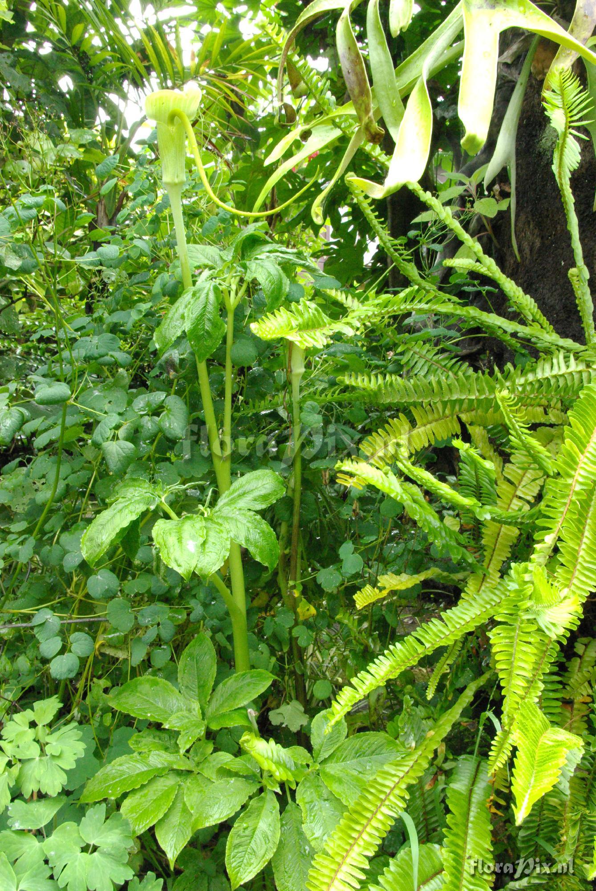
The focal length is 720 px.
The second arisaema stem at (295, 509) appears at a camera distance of 81 cm.
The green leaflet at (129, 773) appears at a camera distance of 65 cm.
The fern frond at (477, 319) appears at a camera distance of 72 cm.
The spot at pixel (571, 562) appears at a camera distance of 55 cm.
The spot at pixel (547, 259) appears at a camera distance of 84 cm.
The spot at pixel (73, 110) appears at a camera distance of 112 cm.
